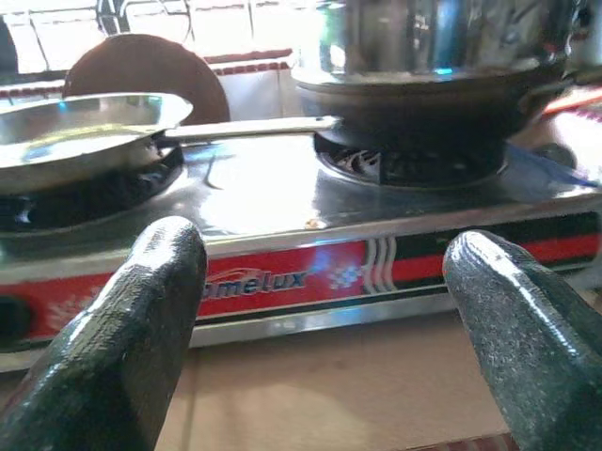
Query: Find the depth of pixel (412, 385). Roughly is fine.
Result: 276 millimetres
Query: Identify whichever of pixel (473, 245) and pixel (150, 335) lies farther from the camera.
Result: pixel (473, 245)
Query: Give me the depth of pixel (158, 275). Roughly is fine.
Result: 72 millimetres
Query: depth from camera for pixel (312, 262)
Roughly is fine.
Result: 299 millimetres
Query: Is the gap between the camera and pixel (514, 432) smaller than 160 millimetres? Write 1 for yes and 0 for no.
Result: 1
